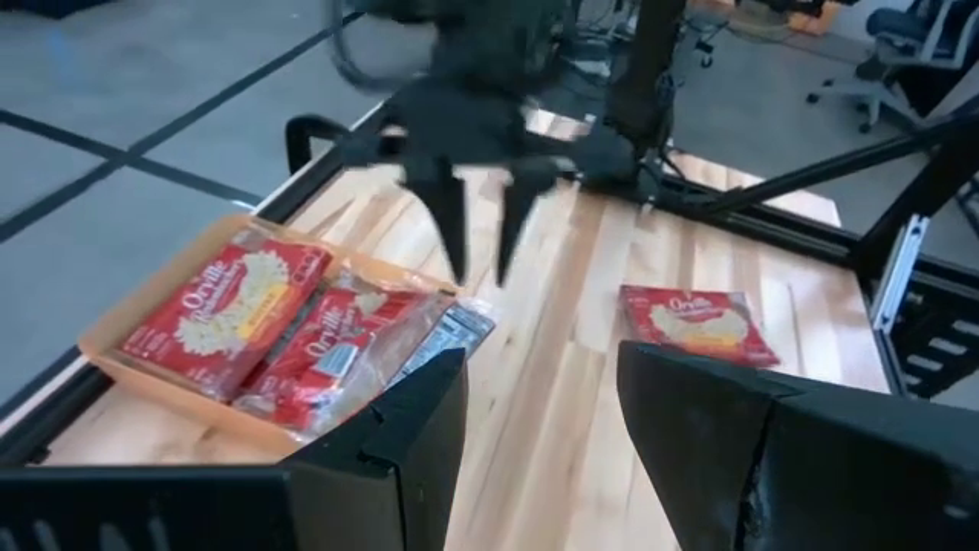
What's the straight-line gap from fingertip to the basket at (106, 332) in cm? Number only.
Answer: 43.8
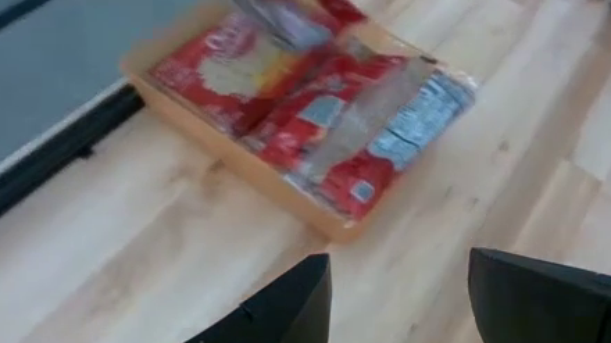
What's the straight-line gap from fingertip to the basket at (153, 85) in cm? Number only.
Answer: 37.0
